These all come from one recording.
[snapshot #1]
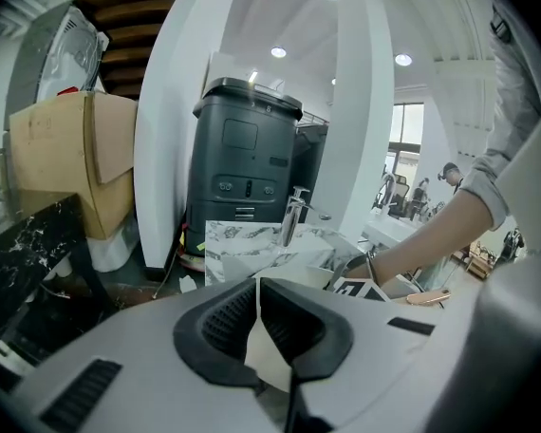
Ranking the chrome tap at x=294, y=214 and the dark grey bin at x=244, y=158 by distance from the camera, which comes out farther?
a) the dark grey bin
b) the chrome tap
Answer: a)
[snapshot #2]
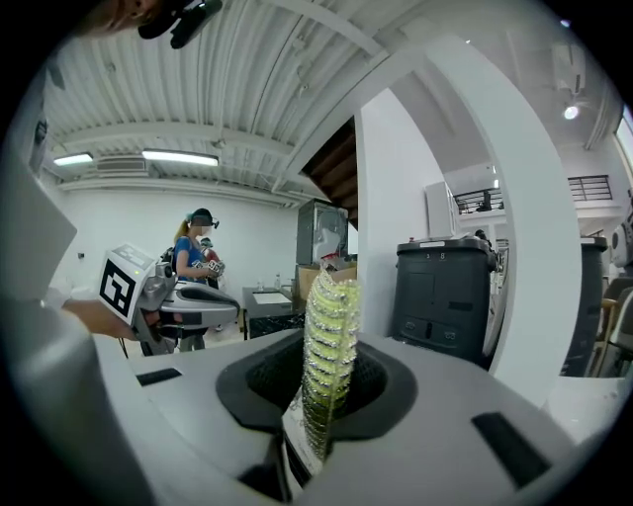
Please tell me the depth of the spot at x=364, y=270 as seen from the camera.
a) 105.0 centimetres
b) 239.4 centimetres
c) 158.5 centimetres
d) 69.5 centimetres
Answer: a)
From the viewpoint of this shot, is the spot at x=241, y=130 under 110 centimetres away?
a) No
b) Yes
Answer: a)
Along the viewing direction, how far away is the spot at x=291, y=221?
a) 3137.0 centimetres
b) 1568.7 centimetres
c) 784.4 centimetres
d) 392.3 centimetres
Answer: d)
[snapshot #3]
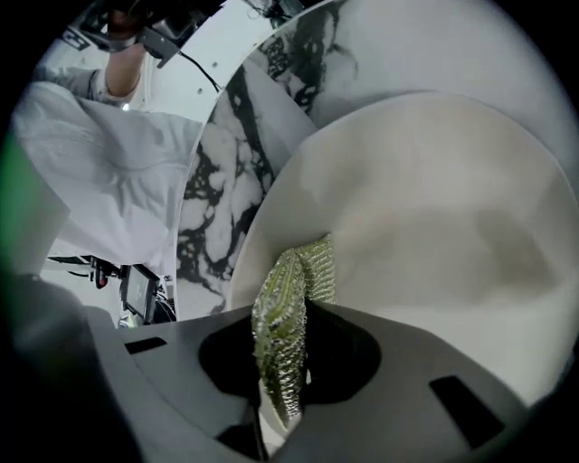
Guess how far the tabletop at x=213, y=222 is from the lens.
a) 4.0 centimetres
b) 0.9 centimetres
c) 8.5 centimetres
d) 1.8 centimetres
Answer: c)
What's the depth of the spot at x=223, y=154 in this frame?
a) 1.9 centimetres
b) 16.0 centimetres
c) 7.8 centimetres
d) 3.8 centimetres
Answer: c)
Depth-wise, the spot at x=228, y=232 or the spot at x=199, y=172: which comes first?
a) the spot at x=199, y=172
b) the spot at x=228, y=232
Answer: a)
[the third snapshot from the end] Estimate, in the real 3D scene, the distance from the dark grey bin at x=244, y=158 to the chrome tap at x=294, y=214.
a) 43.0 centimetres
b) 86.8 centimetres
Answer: a)
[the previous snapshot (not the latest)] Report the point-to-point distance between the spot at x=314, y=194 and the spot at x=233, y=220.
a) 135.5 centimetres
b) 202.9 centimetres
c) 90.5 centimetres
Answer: b)
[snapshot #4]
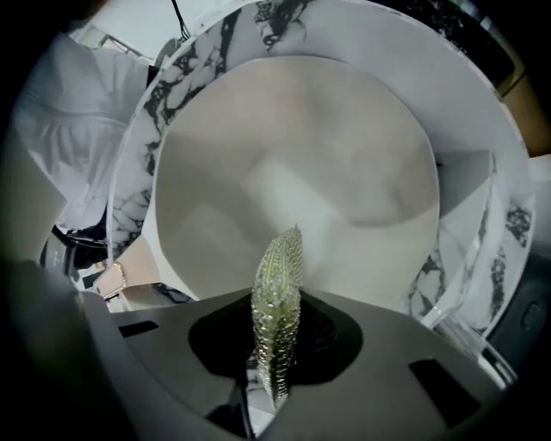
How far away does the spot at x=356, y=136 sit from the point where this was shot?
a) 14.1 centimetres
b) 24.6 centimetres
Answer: a)
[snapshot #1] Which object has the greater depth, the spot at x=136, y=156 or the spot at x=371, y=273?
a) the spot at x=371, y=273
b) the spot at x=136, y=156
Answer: b)
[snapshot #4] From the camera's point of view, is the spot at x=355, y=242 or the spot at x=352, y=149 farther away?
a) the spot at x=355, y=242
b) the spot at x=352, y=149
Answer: a)
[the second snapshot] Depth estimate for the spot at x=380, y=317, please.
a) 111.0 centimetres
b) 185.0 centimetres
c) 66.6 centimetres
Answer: a)
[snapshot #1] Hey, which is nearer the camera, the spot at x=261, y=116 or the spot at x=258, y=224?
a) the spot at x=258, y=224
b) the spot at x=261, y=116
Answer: a)
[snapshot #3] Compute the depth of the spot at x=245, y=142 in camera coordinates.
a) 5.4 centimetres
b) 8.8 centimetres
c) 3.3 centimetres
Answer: b)
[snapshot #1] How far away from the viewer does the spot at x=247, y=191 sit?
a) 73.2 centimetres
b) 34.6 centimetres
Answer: a)
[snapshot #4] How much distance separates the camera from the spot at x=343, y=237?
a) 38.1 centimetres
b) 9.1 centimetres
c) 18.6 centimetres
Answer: c)
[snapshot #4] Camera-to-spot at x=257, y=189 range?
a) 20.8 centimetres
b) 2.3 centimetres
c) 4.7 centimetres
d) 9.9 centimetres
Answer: a)
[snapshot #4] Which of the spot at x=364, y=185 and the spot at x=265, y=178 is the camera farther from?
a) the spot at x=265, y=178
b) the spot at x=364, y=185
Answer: a)
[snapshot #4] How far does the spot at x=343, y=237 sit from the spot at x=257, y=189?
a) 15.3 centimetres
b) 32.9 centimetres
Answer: a)
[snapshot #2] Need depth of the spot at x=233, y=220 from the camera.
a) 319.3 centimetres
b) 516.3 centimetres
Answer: a)
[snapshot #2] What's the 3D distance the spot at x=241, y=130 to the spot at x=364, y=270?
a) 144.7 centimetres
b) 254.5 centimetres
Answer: b)
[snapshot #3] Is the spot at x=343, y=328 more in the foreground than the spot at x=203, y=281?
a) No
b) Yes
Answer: b)
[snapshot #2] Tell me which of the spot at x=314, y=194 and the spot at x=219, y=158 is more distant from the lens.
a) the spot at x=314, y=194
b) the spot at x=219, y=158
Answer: a)
